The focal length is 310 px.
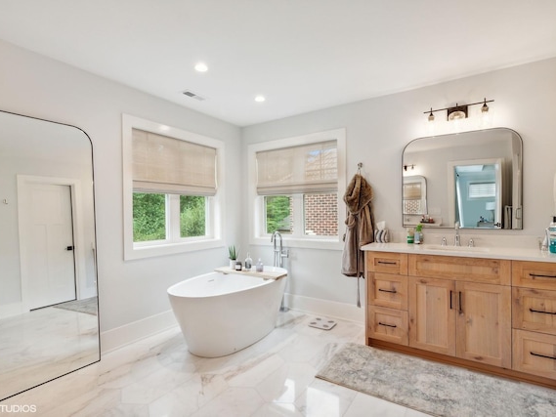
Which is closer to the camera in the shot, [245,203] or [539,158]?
[539,158]

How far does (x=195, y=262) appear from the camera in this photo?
149 inches

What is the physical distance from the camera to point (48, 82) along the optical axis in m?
2.43

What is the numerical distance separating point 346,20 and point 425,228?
6.93 feet

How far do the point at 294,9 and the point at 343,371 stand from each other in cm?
266

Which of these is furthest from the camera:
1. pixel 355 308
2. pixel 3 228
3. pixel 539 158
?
pixel 355 308

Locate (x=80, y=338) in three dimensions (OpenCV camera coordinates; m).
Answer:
(-1.70, 1.12, 2.57)

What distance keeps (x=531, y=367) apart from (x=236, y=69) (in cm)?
329

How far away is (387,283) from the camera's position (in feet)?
9.36

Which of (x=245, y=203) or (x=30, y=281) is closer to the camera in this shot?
(x=30, y=281)

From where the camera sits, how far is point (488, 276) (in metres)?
2.44

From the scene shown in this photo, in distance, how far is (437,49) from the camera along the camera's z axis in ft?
8.14

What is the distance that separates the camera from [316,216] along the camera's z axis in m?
4.06

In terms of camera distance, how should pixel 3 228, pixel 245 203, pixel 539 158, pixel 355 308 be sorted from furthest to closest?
pixel 245 203
pixel 355 308
pixel 539 158
pixel 3 228

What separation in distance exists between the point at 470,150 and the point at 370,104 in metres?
1.13

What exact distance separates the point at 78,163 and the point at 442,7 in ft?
9.78

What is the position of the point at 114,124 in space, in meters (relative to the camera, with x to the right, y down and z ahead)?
(-1.58, -0.81, 2.90)

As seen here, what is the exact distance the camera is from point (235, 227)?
438 centimetres

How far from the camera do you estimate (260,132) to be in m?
4.34

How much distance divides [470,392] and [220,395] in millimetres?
1776

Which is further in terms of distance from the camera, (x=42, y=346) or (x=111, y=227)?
(x=111, y=227)

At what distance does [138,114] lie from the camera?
3116 millimetres

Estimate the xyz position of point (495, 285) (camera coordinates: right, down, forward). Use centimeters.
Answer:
(168, 60, 241)
